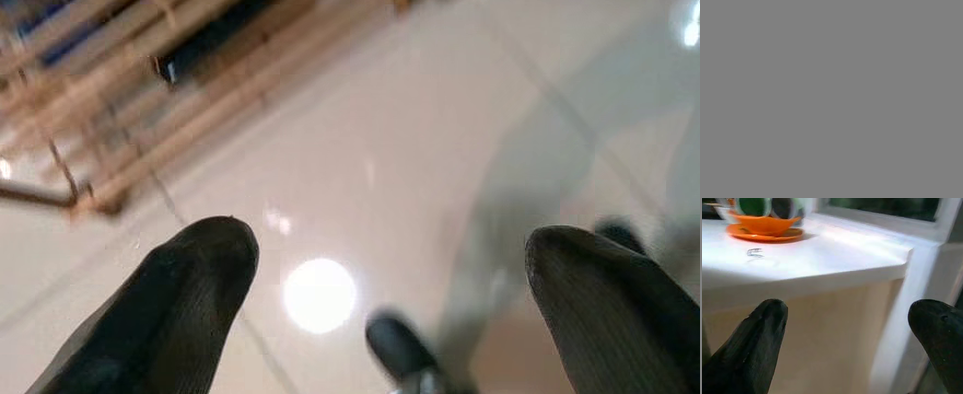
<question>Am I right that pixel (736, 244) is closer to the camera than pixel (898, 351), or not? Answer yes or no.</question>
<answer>Yes</answer>
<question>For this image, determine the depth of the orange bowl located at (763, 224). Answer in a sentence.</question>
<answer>I'd estimate 0.500 meters.</answer>
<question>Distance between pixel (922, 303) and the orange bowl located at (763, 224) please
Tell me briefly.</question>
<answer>Close to 0.500 meters.</answer>
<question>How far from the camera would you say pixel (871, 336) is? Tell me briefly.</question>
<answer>0.563 meters, roughly.</answer>
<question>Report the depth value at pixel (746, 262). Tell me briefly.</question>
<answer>Estimated at 0.369 meters.</answer>
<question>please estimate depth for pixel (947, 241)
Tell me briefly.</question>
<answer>Roughly 0.422 meters.</answer>
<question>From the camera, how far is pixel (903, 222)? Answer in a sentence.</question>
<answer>I'd estimate 0.502 meters.</answer>
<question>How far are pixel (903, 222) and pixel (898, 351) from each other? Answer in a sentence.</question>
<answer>I get 0.347 meters.</answer>
